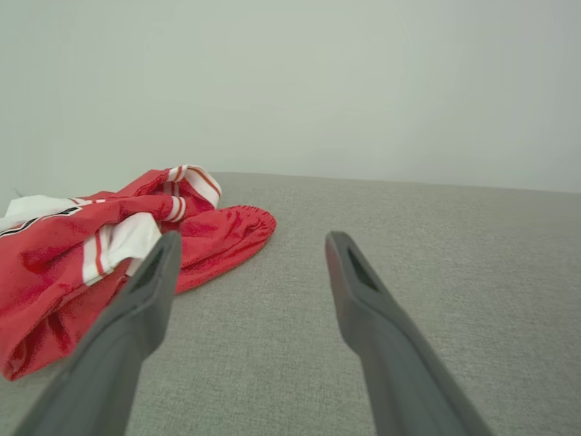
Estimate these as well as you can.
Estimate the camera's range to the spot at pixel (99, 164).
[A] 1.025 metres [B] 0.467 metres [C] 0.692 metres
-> C
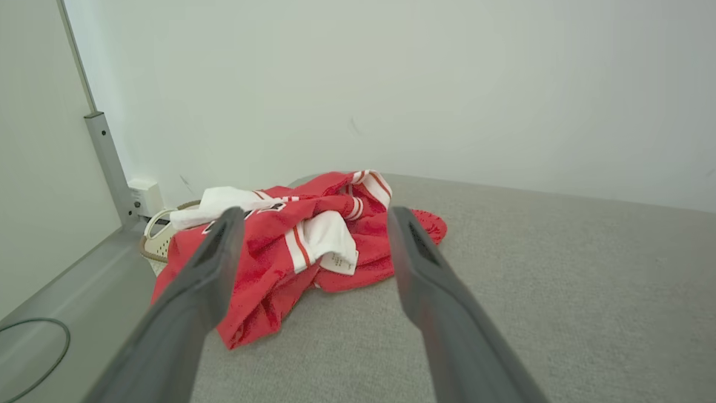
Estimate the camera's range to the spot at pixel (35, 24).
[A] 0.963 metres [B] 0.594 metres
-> B
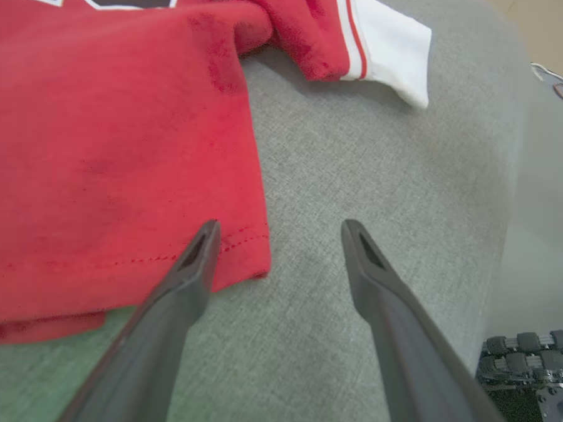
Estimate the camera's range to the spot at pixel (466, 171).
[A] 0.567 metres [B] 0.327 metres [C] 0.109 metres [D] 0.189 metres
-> D
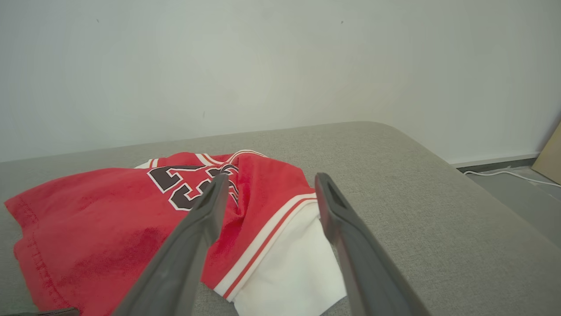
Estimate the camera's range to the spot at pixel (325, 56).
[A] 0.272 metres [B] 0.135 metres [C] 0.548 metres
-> C
